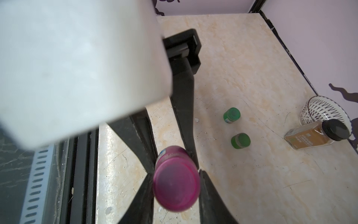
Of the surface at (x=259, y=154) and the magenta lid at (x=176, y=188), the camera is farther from the surface at (x=259, y=154).
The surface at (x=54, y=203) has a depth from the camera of 254 millimeters.
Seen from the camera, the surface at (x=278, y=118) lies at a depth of 384 millimeters.
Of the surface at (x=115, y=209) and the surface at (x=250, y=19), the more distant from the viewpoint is the surface at (x=250, y=19).
